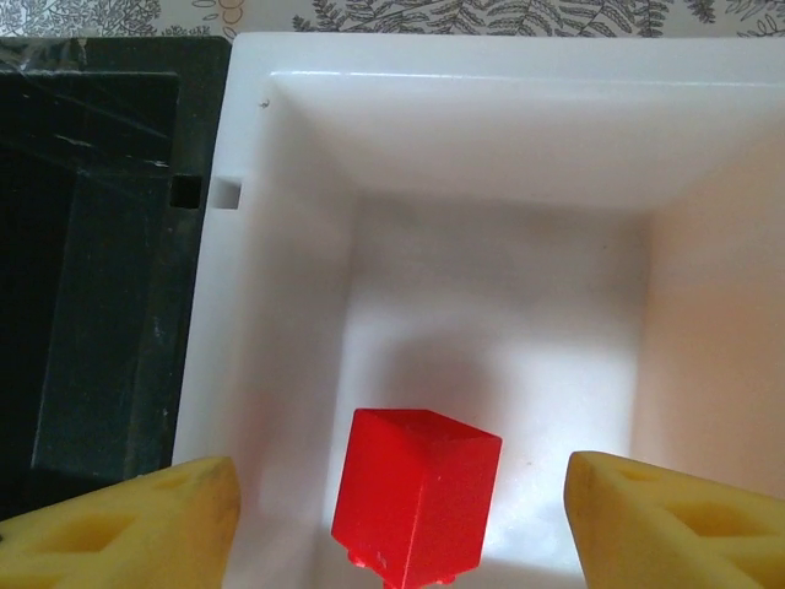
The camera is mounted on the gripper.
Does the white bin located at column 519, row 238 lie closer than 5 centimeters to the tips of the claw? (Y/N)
N
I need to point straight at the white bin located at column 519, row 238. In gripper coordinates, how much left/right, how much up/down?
4.1 centimeters to the right; 2.0 centimeters up
